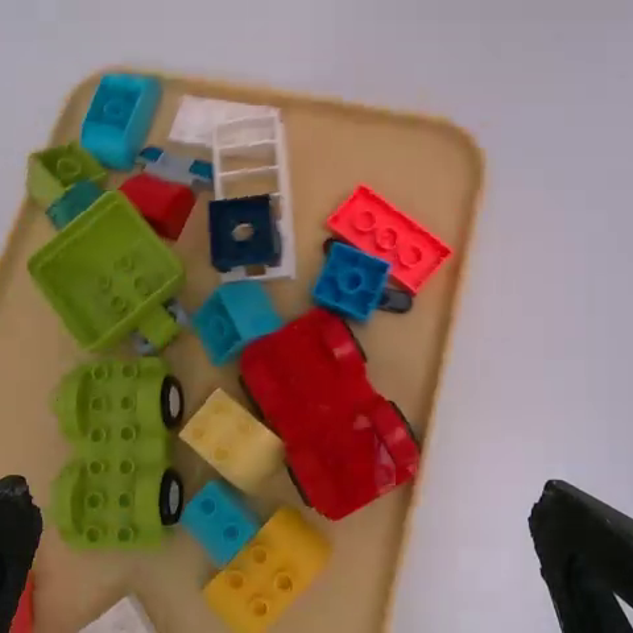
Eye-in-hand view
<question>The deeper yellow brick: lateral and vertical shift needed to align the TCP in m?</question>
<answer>0.006 meters to the left, then 0.141 meters down</answer>
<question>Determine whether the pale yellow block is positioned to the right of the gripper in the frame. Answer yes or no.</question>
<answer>No</answer>
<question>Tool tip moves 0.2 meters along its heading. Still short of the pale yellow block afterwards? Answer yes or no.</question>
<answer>No</answer>
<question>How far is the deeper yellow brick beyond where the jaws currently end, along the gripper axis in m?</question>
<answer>0.094 meters</answer>
